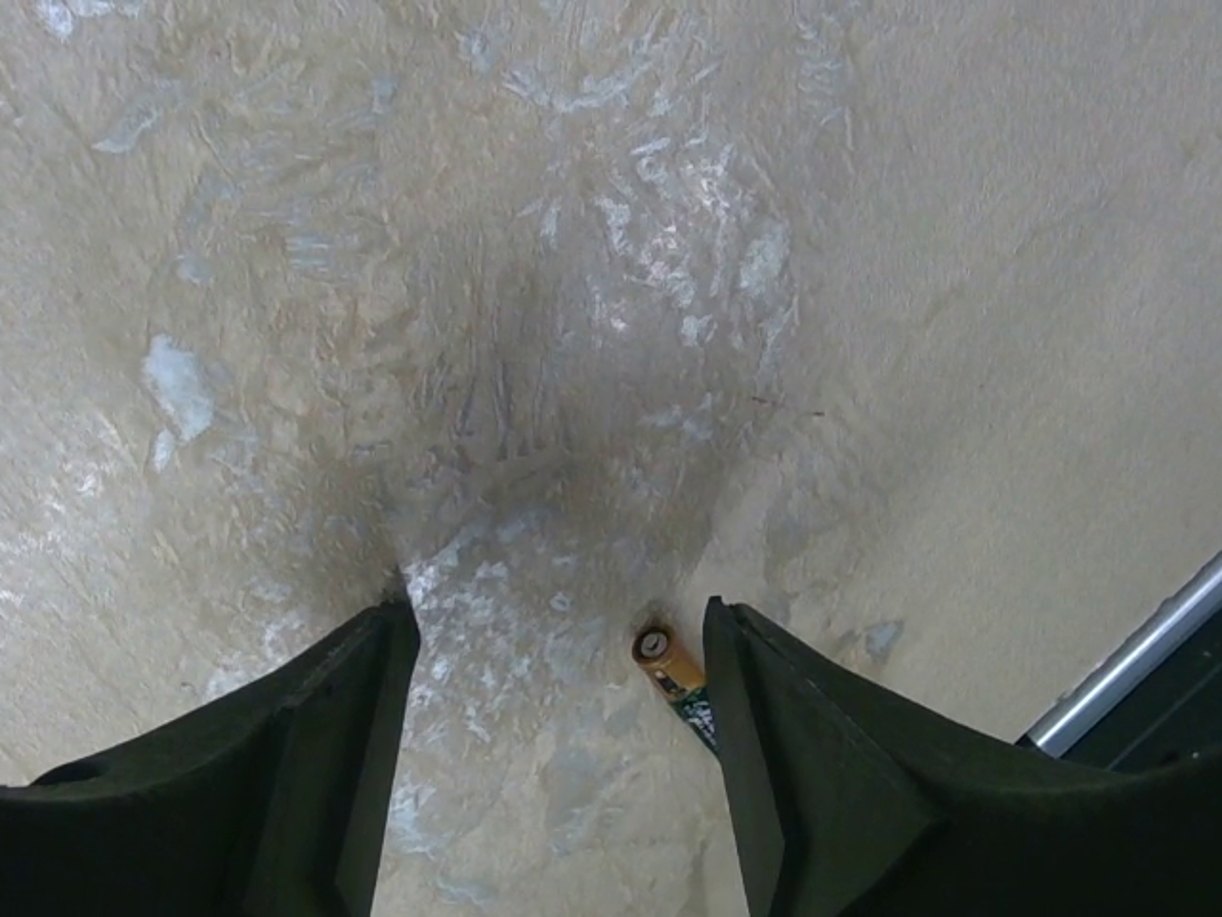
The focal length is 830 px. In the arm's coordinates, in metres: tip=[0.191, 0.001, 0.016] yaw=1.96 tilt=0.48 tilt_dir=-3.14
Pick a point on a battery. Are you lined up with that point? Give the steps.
Battery: pixel (663, 660)
Going straight down, the gripper lands at: (547, 586)
Offset right in the picture: about 0.022 m
Offset up in the picture: about -0.017 m
Picture right, in the arm's axes = (cos(yaw), sin(yaw)) = (cos(1.96), sin(1.96)) = (-0.379, 0.925)
Picture up, in the arm's axes = (-sin(yaw), cos(yaw)) = (-0.925, -0.379)
Move = offset right * picture right + offset up * picture up = 0.022 * (-0.379, 0.925) + (-0.017) * (-0.925, -0.379) = (0.007, 0.027) m
New position = tip + move = (0.191, 0.001) + (0.007, 0.027) = (0.198, 0.028) m
Distance to move = sqrt(0.007^2 + 0.027^2) = 0.028 m
Lined up (within 0.02 m)? 0.028 >= 0.02, so no
